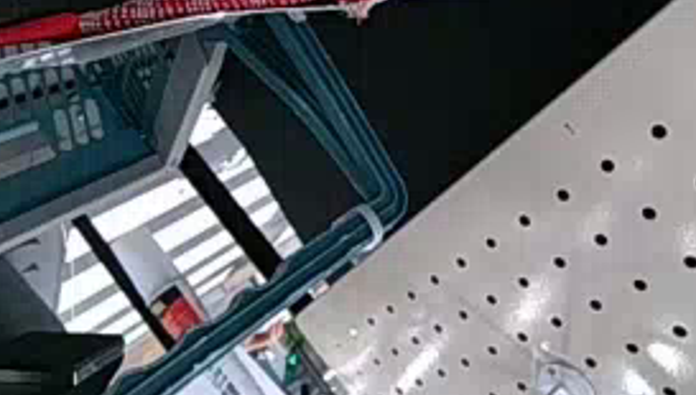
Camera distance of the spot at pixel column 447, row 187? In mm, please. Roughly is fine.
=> Around 356 millimeters.
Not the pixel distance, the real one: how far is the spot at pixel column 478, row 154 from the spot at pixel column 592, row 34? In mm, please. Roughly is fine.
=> Around 99 millimeters.
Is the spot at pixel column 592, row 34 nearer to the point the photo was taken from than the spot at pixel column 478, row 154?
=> Yes.
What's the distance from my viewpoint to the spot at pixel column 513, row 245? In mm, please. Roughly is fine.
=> Around 309 millimeters.
